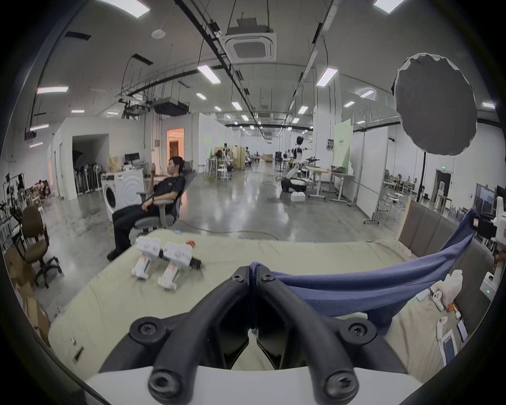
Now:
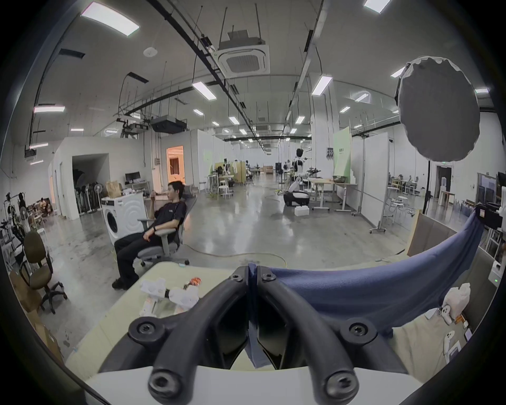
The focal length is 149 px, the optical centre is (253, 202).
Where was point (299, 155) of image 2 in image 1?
[299, 143]
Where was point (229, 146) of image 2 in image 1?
[230, 132]
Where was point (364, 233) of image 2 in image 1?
[358, 223]
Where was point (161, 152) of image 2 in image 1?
[162, 134]
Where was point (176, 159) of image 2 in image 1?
[176, 142]
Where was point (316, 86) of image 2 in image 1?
[321, 77]
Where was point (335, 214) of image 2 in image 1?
[331, 203]
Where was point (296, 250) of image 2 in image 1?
[290, 231]
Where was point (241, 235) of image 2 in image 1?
[237, 215]
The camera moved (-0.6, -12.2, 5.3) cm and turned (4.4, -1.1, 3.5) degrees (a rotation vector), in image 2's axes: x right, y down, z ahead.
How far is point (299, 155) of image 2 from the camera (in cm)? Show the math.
Same point in image 1: (299, 143)
Lens distortion: too large to triangulate
Depth by eye ≈ 372.7 cm
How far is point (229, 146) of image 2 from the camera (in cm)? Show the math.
Same point in image 1: (230, 132)
Lens distortion: too large to triangulate
Depth by eye ≈ 705.0 cm
